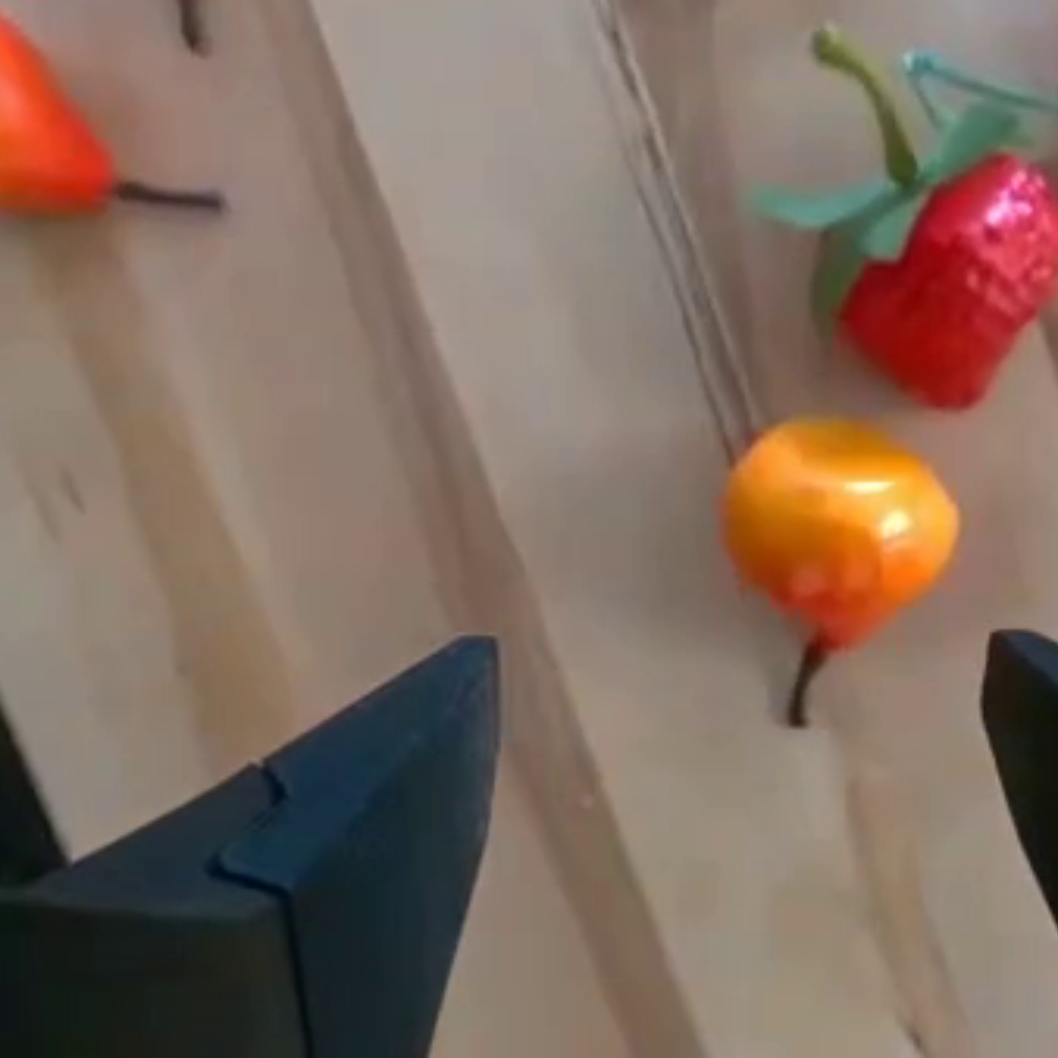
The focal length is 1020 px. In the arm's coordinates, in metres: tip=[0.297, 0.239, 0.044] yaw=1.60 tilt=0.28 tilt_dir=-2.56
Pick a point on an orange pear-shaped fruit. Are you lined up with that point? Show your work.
Orange pear-shaped fruit: pixel (837, 511)
Where the gripper would land: (773, 611)
Error right in the image: about 0.007 m
Error up in the image: about 0.014 m
Image right, in the arm's axes = (cos(yaw), sin(yaw)) = (cos(1.60), sin(1.60)) = (-0.029, 1.000)
Image up, in the arm's axes = (-sin(yaw), cos(yaw)) = (-1.000, -0.029)
Move = error right * image right + error up * image up = 0.007 * (-0.029, 1.000) + 0.014 * (-1.000, -0.029) = (-0.014, 0.007) m
Target = tip + move = (0.297, 0.239) + (-0.014, 0.007) = (0.283, 0.246) m
Distance to move = sqrt((-0.014)^2 + 0.007^2) = 0.016 m
Lined up (within 0.02 m)? 0.016 < 0.02, so yes
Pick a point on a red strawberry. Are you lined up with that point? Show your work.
Red strawberry: pixel (946, 239)
Where the gripper would land: (773, 611)
Error right in the image: about 0.020 m
Error up in the image: about 0.047 m
Image right, in the arm's axes = (cos(yaw), sin(yaw)) = (cos(1.60), sin(1.60)) = (-0.029, 1.000)
Image up, in the arm's axes = (-sin(yaw), cos(yaw)) = (-1.000, -0.029)
Move = error right * image right + error up * image up = 0.020 * (-0.029, 1.000) + 0.047 * (-1.000, -0.029) = (-0.048, 0.019) m
Target = tip + move = (0.297, 0.239) + (-0.048, 0.019) = (0.249, 0.258) m
Distance to move = sqrt((-0.048)^2 + 0.019^2) = 0.052 m
Lined up (within 0.02 m)? 0.052 >= 0.02, so no
